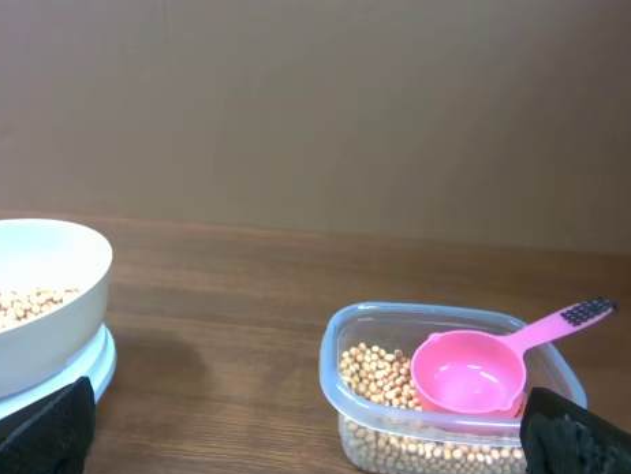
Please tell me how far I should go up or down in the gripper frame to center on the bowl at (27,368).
down: 0.109 m
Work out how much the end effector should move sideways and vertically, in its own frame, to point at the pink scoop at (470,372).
right: 0.118 m / down: 0.150 m
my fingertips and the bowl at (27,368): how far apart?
0.248 m
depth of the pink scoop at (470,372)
0.326 m
